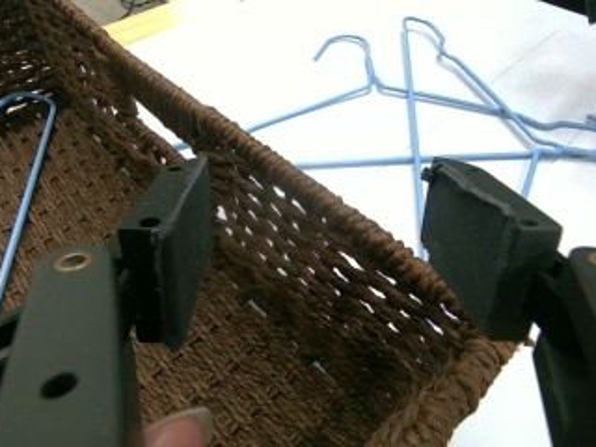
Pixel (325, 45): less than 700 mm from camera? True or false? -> true
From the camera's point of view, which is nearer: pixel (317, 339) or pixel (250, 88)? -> pixel (317, 339)
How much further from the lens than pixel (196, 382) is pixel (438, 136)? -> approximately 132 mm
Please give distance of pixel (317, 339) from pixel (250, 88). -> approximately 257 mm
